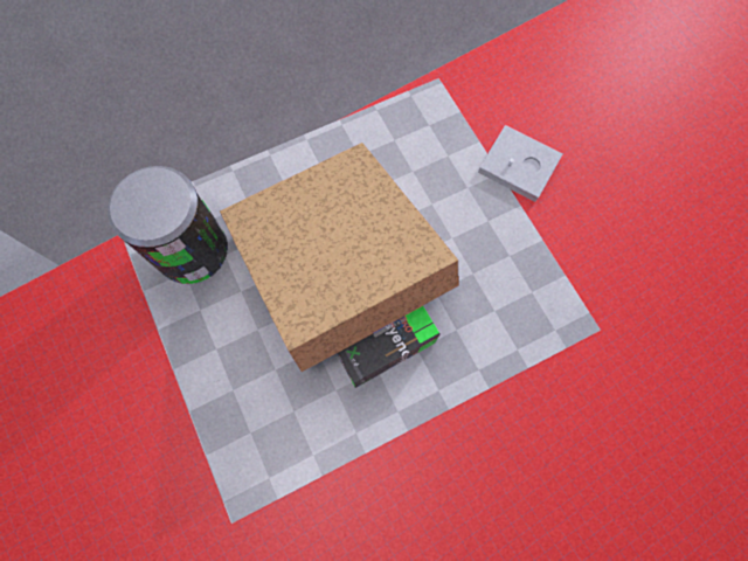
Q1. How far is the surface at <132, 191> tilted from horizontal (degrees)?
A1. 0°

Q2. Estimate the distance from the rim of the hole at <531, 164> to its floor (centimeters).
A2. 0.4 centimetres

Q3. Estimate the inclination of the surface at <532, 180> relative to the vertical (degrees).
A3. 90°

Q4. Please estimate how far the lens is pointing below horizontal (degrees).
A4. 72°

